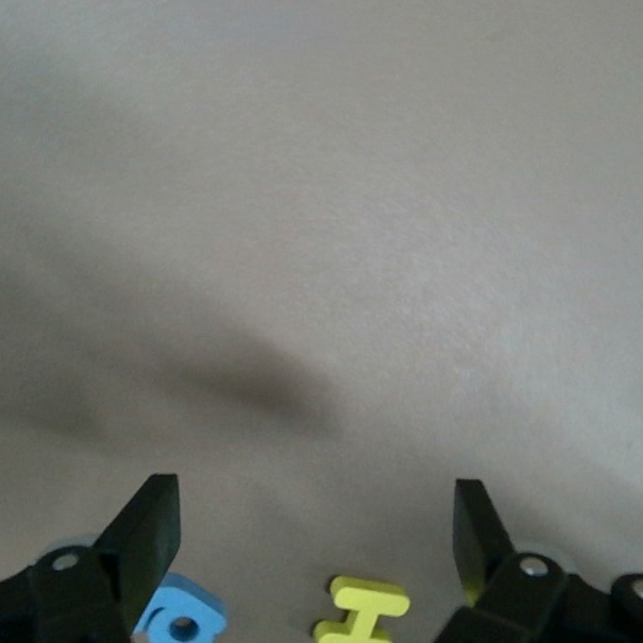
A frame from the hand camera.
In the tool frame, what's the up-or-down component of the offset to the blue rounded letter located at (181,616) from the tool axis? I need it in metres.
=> 0.053 m down
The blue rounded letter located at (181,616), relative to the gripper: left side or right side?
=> left
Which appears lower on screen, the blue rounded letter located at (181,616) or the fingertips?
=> the blue rounded letter located at (181,616)
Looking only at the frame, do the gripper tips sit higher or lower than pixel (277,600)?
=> higher
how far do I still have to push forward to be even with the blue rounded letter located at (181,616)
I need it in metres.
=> 0.030 m
